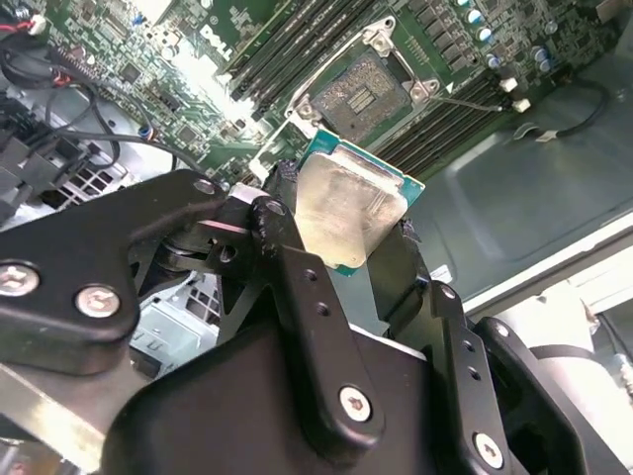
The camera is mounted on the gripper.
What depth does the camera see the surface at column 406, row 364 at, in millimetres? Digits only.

87

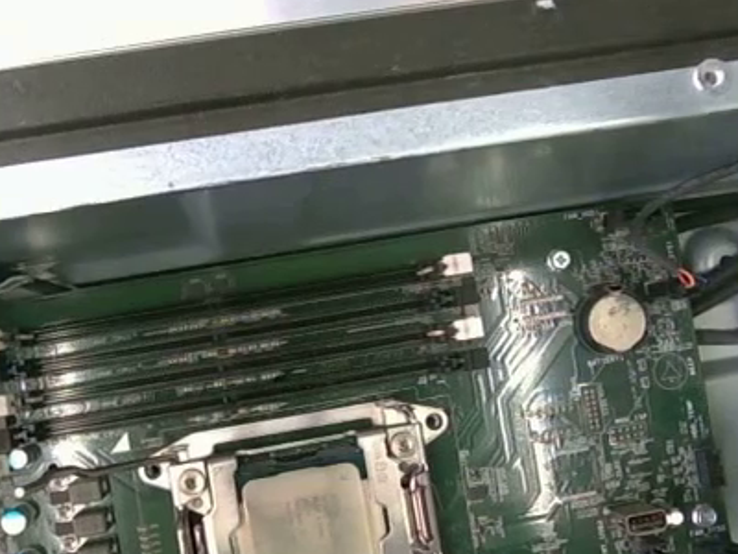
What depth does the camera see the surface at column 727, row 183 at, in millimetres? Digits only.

273

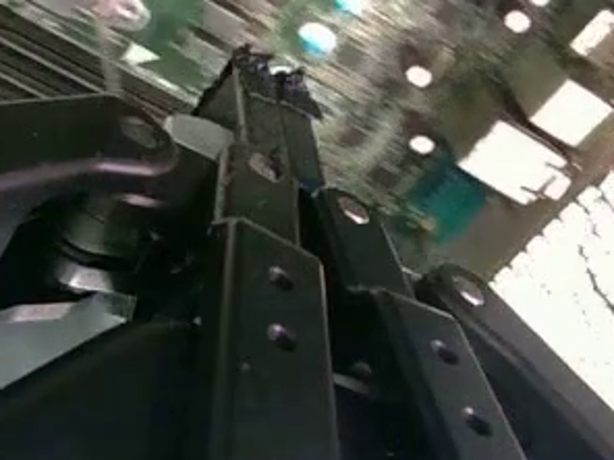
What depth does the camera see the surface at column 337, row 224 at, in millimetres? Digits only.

121

